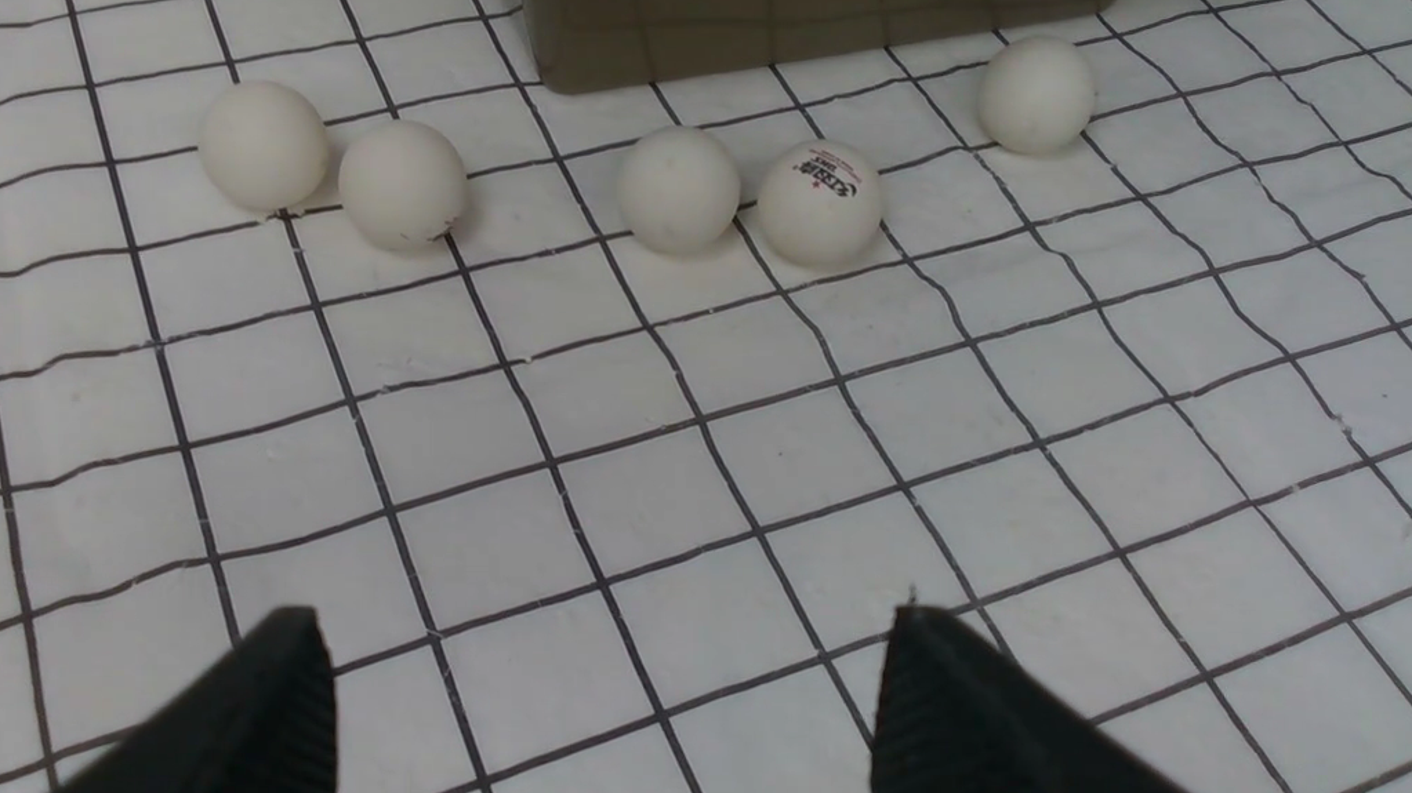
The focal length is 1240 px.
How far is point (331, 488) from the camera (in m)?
0.354
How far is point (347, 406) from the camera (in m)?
0.371
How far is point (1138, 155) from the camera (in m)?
0.470
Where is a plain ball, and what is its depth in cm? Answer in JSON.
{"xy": [1040, 93], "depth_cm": 44.4}
